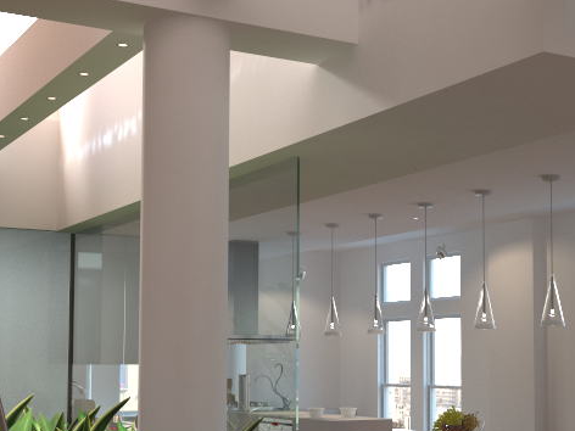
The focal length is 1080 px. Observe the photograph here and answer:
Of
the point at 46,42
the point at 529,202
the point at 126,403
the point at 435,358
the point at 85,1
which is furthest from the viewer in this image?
the point at 435,358

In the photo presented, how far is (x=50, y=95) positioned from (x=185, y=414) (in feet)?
8.39

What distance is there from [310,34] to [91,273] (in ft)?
13.0

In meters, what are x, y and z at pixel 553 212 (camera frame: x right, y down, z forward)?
(2.49, -0.03, 9.99)

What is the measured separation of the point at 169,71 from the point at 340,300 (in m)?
9.89

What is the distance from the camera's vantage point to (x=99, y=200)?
7.27 metres

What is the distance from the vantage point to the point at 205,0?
13.5ft

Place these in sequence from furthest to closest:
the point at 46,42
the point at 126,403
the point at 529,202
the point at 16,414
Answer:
1. the point at 529,202
2. the point at 126,403
3. the point at 16,414
4. the point at 46,42

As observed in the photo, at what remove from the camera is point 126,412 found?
700 cm

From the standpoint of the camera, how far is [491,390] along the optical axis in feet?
35.1

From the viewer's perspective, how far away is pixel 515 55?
3494 mm

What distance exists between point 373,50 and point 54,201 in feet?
14.5

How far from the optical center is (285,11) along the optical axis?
14.0 feet

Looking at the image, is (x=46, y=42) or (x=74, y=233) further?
(x=74, y=233)

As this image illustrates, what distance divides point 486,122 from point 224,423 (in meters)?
1.59

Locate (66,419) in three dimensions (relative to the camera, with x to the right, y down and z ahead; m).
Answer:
(-1.64, 1.52, 8.07)

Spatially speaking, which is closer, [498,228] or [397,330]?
[498,228]

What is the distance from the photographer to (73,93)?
19.1 feet

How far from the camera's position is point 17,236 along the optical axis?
808 cm

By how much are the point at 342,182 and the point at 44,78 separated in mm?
1624

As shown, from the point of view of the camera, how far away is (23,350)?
7995 millimetres

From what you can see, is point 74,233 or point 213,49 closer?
point 213,49

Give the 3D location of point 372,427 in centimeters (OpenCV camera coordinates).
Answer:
(69, 175, 877)
